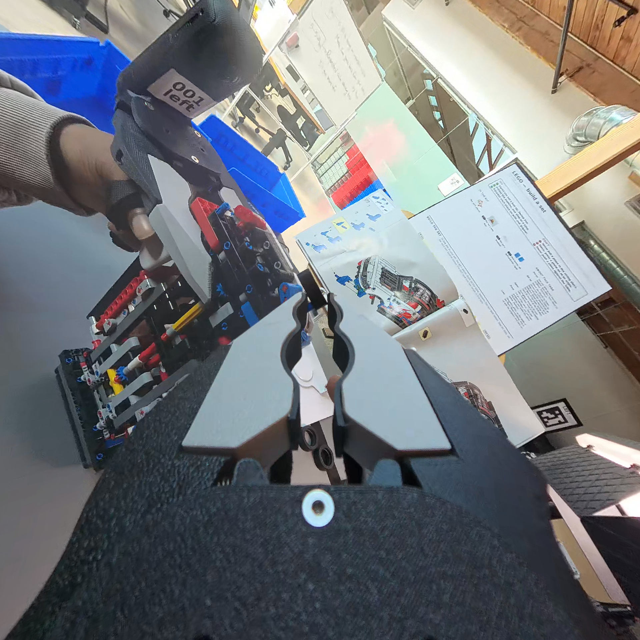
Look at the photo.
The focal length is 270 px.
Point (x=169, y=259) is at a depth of 0.18 m.
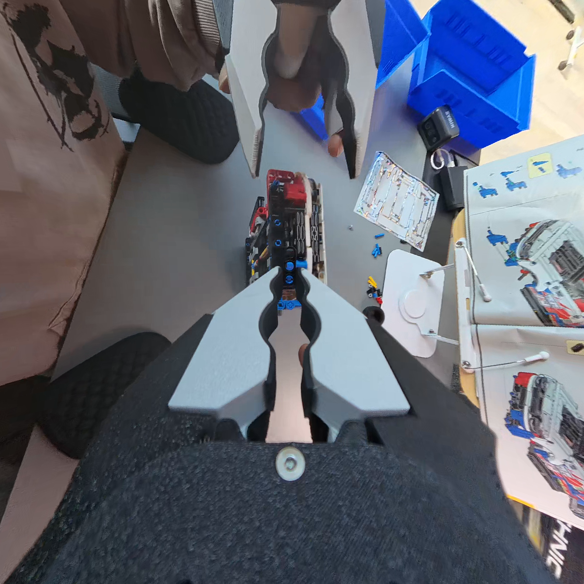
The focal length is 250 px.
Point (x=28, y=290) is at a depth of 0.27 m.
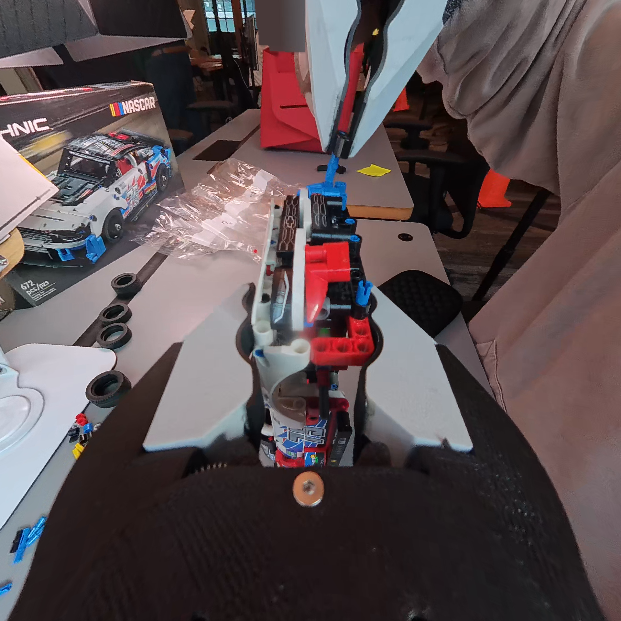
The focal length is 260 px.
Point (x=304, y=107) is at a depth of 0.82 m.
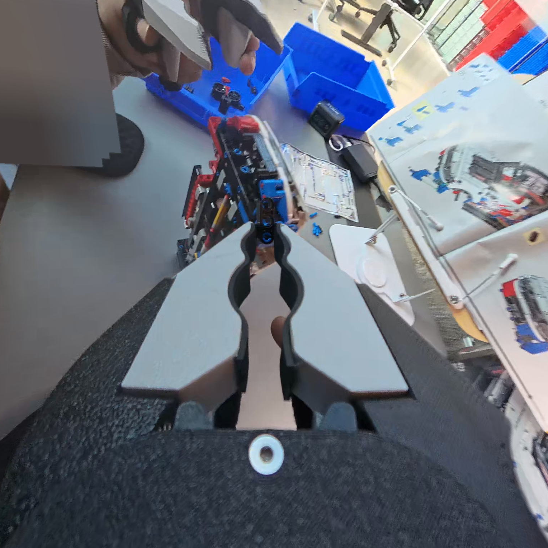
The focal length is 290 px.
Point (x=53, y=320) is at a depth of 0.34 m.
